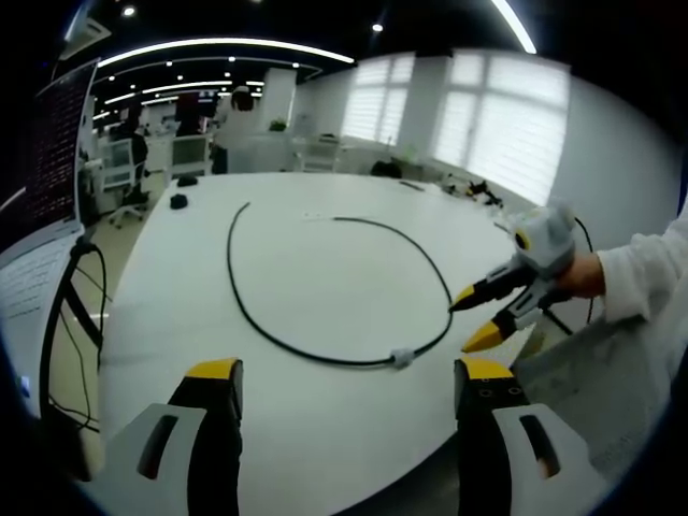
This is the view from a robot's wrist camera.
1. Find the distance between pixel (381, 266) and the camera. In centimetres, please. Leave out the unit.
48.5
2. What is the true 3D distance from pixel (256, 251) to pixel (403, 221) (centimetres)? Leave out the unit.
50.3
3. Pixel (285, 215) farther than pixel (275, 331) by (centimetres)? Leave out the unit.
33.7
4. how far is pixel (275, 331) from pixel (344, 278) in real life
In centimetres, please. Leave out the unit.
17.3
